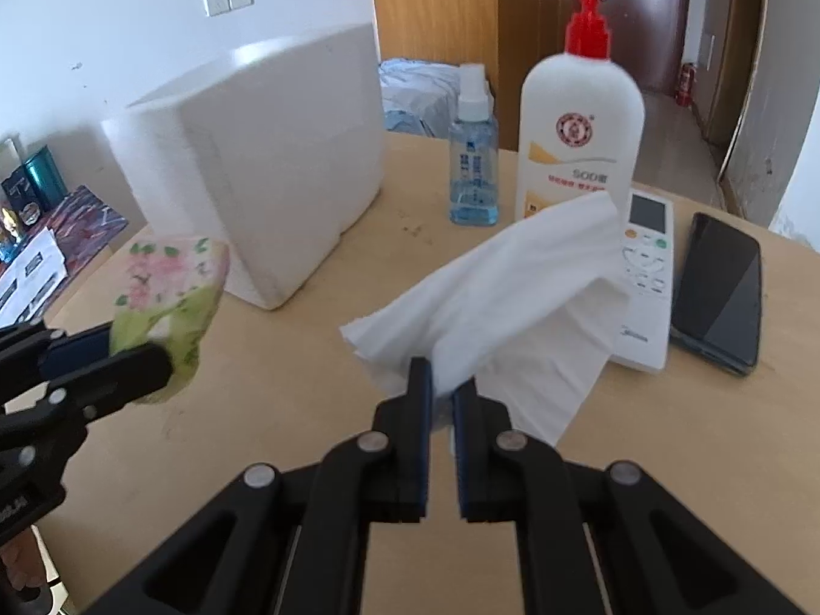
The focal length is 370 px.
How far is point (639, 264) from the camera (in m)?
0.23
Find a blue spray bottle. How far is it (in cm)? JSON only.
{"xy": [473, 164], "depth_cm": 26.9}
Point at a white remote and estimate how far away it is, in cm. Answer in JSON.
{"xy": [646, 273], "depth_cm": 22.8}
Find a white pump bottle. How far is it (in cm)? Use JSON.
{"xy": [579, 134], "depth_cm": 20.3}
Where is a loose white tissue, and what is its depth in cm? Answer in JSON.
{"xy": [512, 285], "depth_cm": 11.7}
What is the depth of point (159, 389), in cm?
10.4
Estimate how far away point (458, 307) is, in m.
0.12
